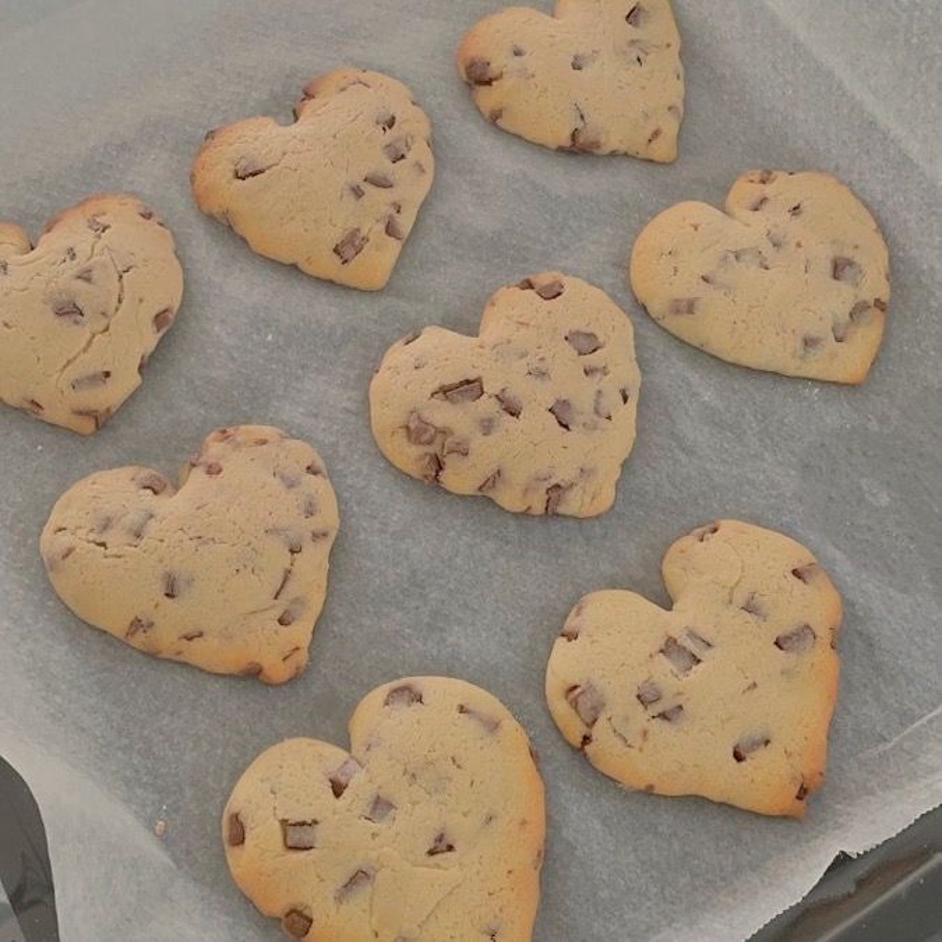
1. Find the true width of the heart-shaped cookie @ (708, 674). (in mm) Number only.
78
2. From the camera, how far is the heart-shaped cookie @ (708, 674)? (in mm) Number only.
509
